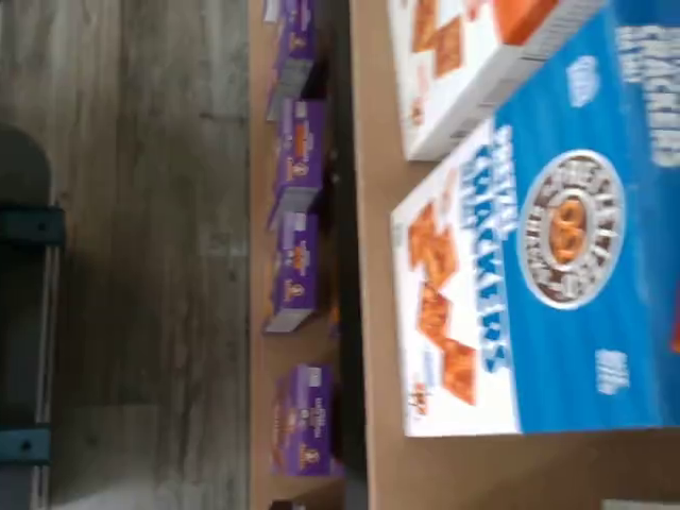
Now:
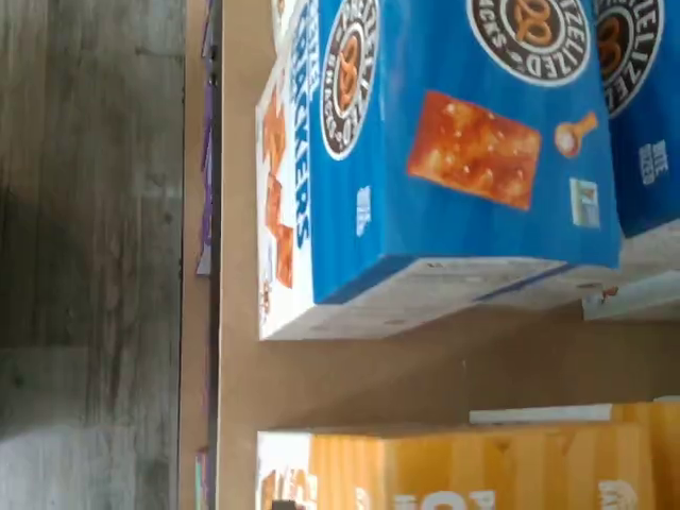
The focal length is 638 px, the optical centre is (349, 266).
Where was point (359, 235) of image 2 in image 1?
[606, 393]
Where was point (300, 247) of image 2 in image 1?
[489, 371]
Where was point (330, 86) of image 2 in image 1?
[536, 234]
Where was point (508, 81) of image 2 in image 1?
out of view
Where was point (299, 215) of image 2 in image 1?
[486, 340]
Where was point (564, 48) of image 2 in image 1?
out of view
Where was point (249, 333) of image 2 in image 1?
[393, 428]
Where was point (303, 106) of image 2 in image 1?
[489, 240]
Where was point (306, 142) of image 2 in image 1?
[497, 276]
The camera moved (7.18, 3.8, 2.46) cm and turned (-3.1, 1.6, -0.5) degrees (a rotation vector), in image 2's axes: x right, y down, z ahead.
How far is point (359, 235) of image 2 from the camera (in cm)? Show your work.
Match in image 1: (606, 393)
Lens distortion: small
Without the rotation = (606, 393) rotated by (3.1, -1.6, 0.5) degrees = (582, 358)
Disparity in x = 582 - 359 = 223 px
Pixels from centre = 582 - 349 = 233 px
Depth = (focal length * move right - pixels from centre * move ahead) / disparity = (638 * 7.18 - 233 * 2.46) / 223 = (4580.84 - 573.18) / 223 = 4007.66 / 223 = 18.0 cm
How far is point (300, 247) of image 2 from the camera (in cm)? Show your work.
Match in image 1: (489, 371)
Lens distortion: small
Without the rotation = (489, 371) rotated by (3.1, -1.6, 0.5) degrees = (469, 336)
Disparity in x = 469 - 300 = 169 px
Pixels from centre = 469 - 349 = 120 px
Depth = (focal length * move right - pixels from centre * move ahead) / disparity = (638 * 7.18 - 120 * 2.46) / 169 = (4580.84 - 295.2) / 169 = 4285.64 / 169 = 25.4 cm
